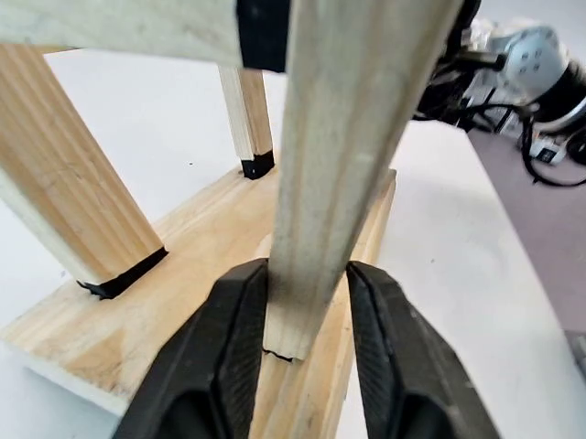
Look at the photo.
**Question:** In three-dimensional space, how far apart are the spot at (x=571, y=345) and the spot at (x=189, y=240)? Use a full sentence.
**Answer:** The spot at (x=571, y=345) and the spot at (x=189, y=240) sit about 31.5 centimeters from each other.

**Question:** Compute the norm of the vector from the spot at (x=142, y=328) to the spot at (x=33, y=206). Use a full sentence.
**Answer:** The Euclidean distance from the spot at (x=142, y=328) to the spot at (x=33, y=206) measures 6.3 centimeters.

**Question:** Which is further off, the spot at (x=571, y=345) or the spot at (x=334, y=369)? Use a full sentence.
**Answer:** Given the spot at (x=571, y=345) and the spot at (x=334, y=369), the farther one from the lens is the spot at (x=571, y=345).

